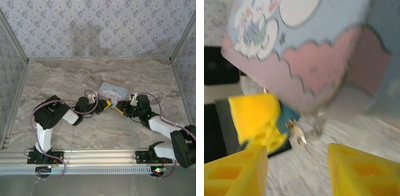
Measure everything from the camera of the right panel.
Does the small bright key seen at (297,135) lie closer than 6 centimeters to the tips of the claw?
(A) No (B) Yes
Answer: B
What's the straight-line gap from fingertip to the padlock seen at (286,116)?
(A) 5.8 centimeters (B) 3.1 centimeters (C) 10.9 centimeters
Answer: B
